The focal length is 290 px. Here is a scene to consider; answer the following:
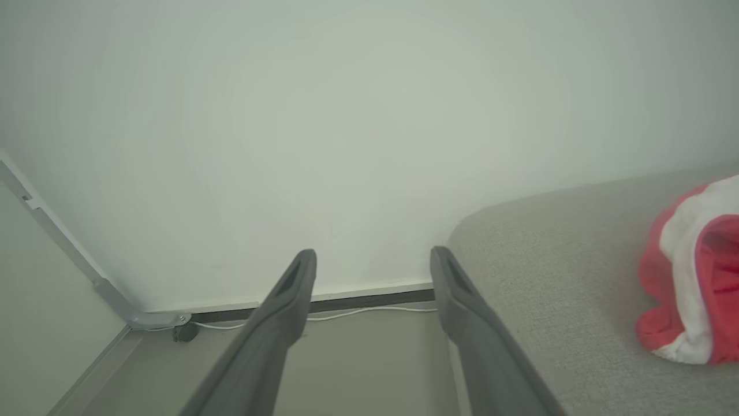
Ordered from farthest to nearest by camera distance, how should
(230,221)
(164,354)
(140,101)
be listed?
(164,354), (230,221), (140,101)

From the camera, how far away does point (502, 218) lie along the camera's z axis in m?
0.401

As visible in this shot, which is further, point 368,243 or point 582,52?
point 368,243

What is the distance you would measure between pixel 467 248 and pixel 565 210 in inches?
5.29

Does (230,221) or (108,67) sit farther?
(230,221)

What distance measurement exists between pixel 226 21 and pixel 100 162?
443 millimetres

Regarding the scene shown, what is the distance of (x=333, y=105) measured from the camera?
1.670 ft

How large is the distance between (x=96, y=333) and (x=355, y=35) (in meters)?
0.993

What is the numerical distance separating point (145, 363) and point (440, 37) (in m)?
1.082

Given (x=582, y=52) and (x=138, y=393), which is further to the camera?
(x=138, y=393)

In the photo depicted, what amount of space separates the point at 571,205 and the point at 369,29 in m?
0.394

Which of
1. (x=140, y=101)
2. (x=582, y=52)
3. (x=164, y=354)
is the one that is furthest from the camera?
(x=164, y=354)

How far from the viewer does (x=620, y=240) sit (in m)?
0.284

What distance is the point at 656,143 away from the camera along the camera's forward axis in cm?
49.6

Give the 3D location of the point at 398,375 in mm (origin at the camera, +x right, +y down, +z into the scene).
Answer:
(67, 345, 584)

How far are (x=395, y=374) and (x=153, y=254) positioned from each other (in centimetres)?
68.6

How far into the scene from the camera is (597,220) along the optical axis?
1.064 ft

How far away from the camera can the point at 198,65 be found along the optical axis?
48.8cm

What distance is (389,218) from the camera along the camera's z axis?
24.94 inches

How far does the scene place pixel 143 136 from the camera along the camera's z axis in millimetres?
566

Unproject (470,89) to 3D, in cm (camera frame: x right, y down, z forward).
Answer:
(17.7, -20.5, 47.7)

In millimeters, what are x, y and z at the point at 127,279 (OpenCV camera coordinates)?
(-692, 200, 801)

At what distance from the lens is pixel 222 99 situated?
518mm
